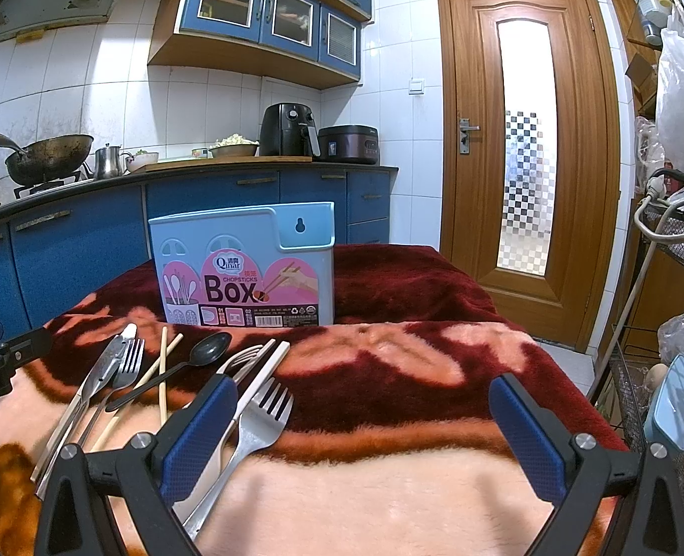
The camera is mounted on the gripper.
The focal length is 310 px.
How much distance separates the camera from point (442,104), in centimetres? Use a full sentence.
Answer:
The distance from the camera to point (442,104) is 128.0 cm.
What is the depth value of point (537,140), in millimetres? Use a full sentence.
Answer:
Point (537,140) has a depth from the camera of 1072 mm.
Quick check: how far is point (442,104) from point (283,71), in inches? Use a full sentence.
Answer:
A straight line from point (442,104) to point (283,71) would be 32.0 in long.
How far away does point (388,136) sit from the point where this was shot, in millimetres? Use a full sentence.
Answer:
Looking through the camera, point (388,136) is about 1503 mm away.
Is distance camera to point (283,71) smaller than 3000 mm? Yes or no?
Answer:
yes
